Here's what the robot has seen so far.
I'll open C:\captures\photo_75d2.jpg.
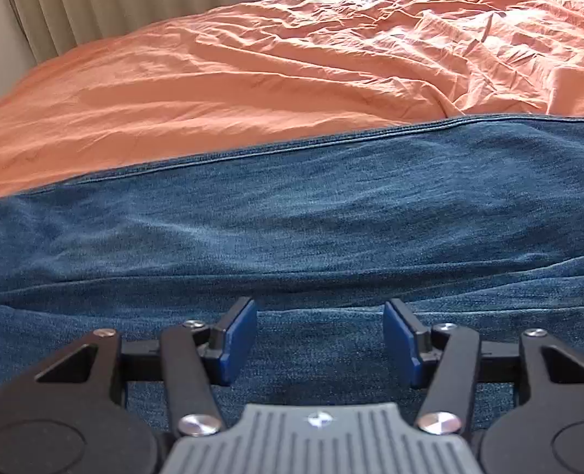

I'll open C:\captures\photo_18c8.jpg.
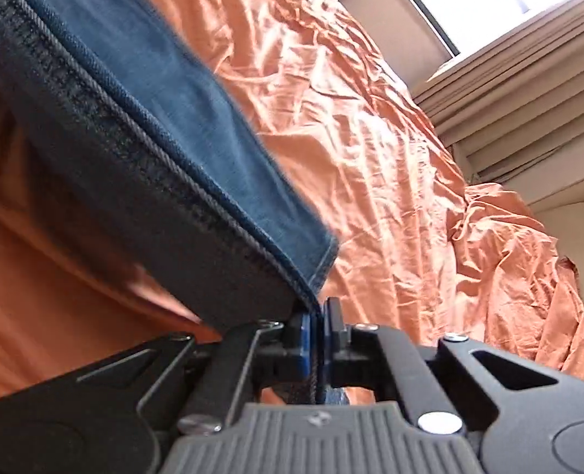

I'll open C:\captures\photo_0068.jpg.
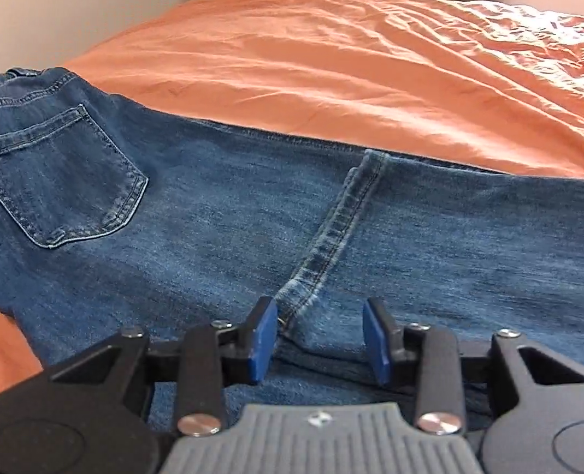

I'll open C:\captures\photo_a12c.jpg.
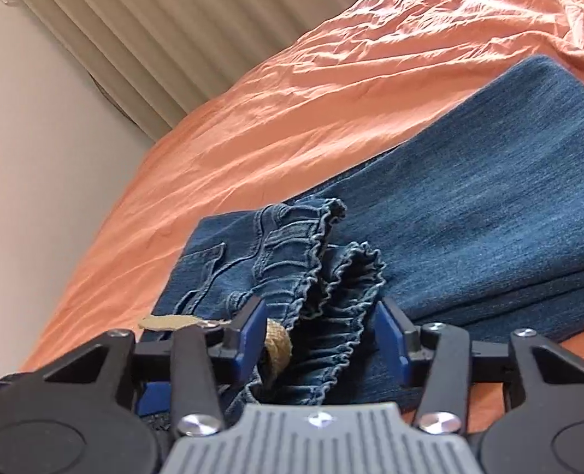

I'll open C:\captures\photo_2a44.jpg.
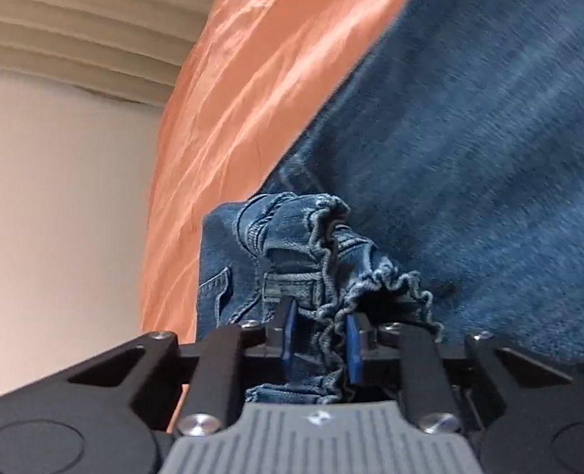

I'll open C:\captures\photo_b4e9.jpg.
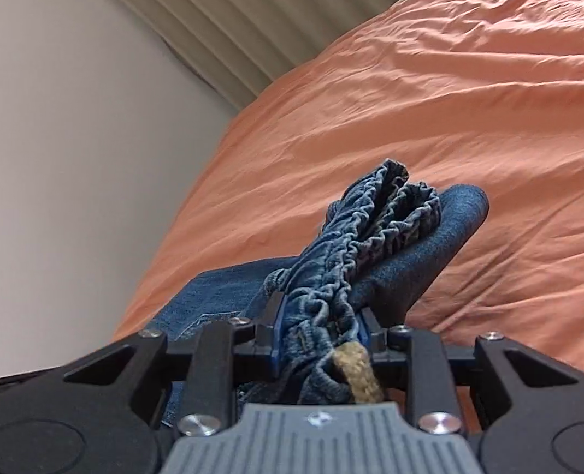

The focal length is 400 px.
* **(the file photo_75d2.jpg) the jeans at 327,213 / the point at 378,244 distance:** 5.0 centimeters
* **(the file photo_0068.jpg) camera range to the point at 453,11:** 73.8 centimeters
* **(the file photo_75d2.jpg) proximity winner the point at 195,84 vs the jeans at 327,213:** the jeans at 327,213
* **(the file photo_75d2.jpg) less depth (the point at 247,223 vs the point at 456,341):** the point at 456,341
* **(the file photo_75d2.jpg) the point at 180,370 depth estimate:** 7.8 centimeters
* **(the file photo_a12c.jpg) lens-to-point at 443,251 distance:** 24.9 centimeters
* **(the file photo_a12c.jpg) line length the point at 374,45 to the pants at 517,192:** 44.6 centimeters
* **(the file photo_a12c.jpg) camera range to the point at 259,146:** 60.3 centimeters
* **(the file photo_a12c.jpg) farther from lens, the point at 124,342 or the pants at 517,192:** the pants at 517,192
